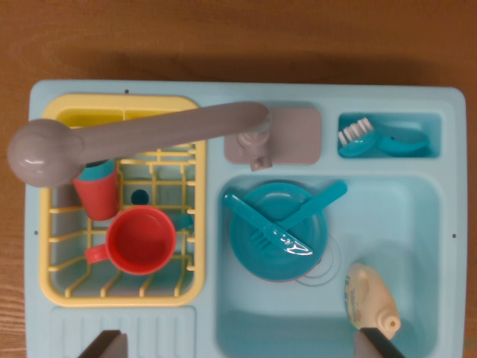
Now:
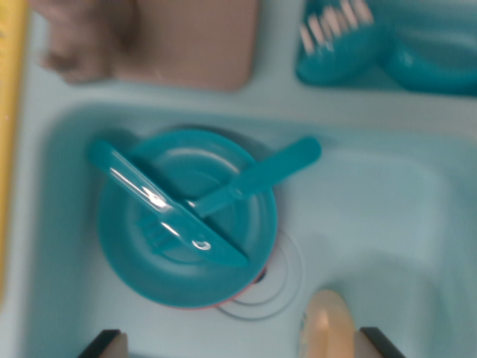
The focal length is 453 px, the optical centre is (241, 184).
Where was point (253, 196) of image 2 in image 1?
[314, 215]
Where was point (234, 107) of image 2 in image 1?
[311, 172]
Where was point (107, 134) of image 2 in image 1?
[231, 189]
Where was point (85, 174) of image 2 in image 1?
[222, 212]
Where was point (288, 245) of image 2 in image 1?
[332, 241]
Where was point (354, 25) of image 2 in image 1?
[365, 132]
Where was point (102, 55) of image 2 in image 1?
[268, 159]
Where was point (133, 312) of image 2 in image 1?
[249, 289]
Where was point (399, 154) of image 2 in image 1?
[387, 185]
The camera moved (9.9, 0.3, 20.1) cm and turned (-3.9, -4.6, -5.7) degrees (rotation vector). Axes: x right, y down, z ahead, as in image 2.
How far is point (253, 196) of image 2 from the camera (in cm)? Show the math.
Match in image 1: (314, 215)
Lens distortion: small
With the camera's turn undone = (314, 215) rotated by (3.9, 4.6, 5.7) degrees = (350, 193)
Disparity in x = 350 - 253 = 97 px
Pixels from centre = 350 - 241 = 109 px
Depth = (focal length · move right - pixels from centre · move ahead) / disparity = (453 · 9.9 - 109 · 20.1) / 97 = (4484.7 - 2190.9) / 97 = 2293.8 / 97 = 23.6 cm
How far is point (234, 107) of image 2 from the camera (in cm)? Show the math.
Match in image 1: (311, 172)
Lens distortion: small
With the camera's turn undone = (311, 172) rotated by (3.9, 4.6, 5.7) degrees = (351, 150)
Disparity in x = 351 - 234 = 117 px
Pixels from centre = 351 - 241 = 110 px
Depth = (focal length · move right - pixels from centre · move ahead) / disparity = (453 · 9.9 - 110 · 20.1) / 117 = (4484.7 - 2211) / 117 = 2273.7 / 117 = 19.4 cm
